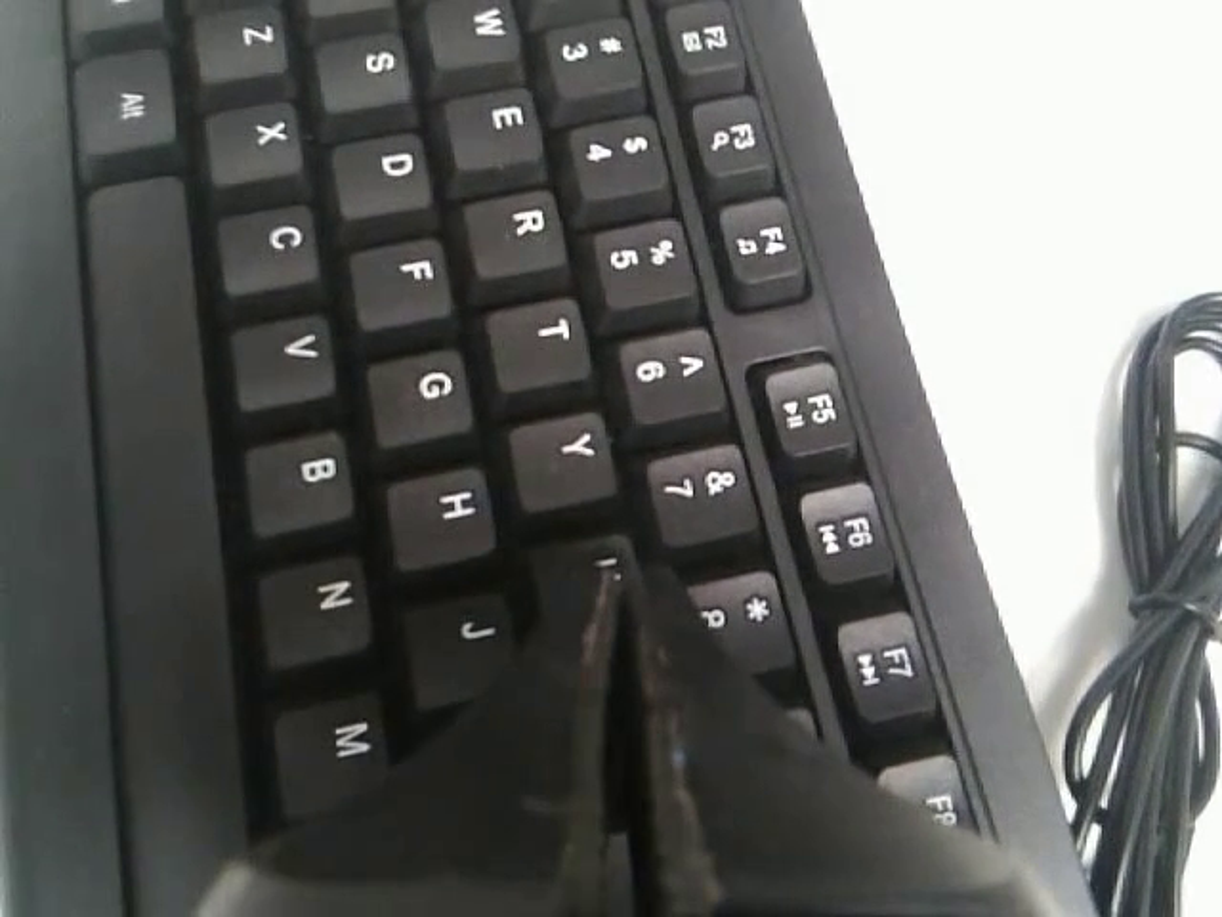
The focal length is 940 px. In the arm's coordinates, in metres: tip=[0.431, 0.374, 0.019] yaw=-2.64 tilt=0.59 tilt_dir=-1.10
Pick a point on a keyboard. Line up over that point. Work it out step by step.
Keyboard: at (464, 291)
Where the gripper would land: (616, 680)
Offset right in the image ≈ -0.025 m
Offset up in the image ≈ 0.059 m
Image right, in the arm's axes = (cos(yaw), sin(yaw)) = (cos(-2.64), sin(-2.64)) = (-0.877, -0.481)
Image up, in the arm's axes = (-sin(yaw), cos(yaw)) = (0.481, -0.877)
Move = offset right × image right + offset up × image up = -0.025 × (-0.877, -0.481) + 0.059 × (0.481, -0.877) = (0.050, -0.040) m
Goal = tip + move = (0.431, 0.374) + (0.050, -0.040) = (0.481, 0.334) m
Length of the move = √(0.050² + (-0.040)²) = 0.064 m
Already lined up (within 0.02 m)? 0.064 ≥ 0.02, so no
